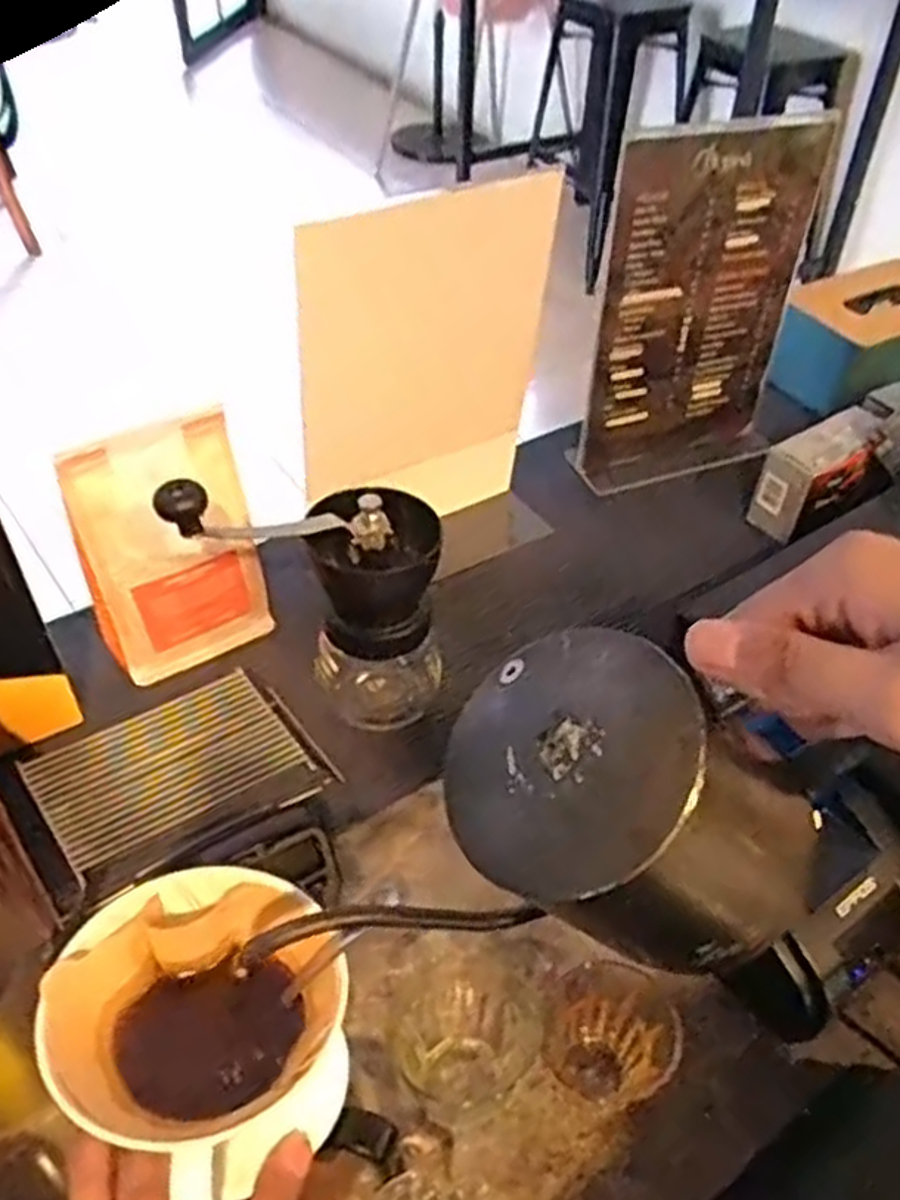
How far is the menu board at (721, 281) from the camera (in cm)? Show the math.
Endpoints: (731, 119), (673, 479)
Real size: about 33.5 cm
Size in the image = sqrt((731 - 673)^2 + (479 - 119)^2) = 365 px
Focal length: about 950 px
Distance from the camera = focal length * real size / size in the image = 950 * 33.5 / 365 = 87.2 cm
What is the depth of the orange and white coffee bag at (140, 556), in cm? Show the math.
Endpoints: (134, 428), (198, 665)
Real size: about 17.7 cm
Size in the image = sqrt((198 - 134)^2 + (665 - 428)^2) = 245 px
Distance from the camera = focal length * real size / size in the image = 950 * 17.7 / 245 = 68.6 cm
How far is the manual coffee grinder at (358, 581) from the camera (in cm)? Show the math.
Endpoints: (178, 479), (408, 725)
Real size: about 22.7 cm
Size in the image = sqrt((408 - 178)^2 + (725 - 479)^2) = 337 px
Distance from the camera = focal length * real size / size in the image = 950 * 22.7 / 337 = 64.0 cm
